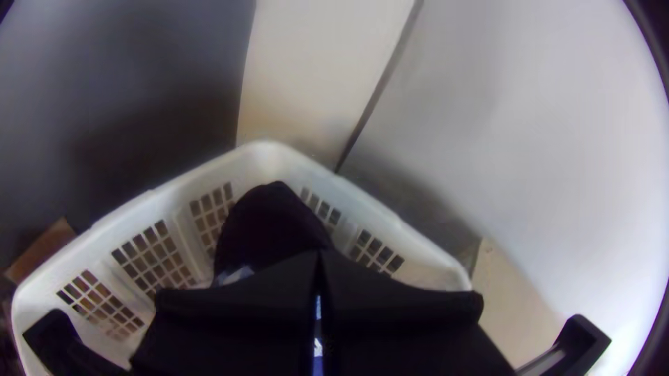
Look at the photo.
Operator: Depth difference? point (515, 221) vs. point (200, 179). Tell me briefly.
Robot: Roughly 11 centimeters farther from the camera.
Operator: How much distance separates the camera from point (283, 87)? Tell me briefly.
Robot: Roughly 78 centimeters from the viewpoint.
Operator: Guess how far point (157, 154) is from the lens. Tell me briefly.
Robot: It's 77 centimeters away.
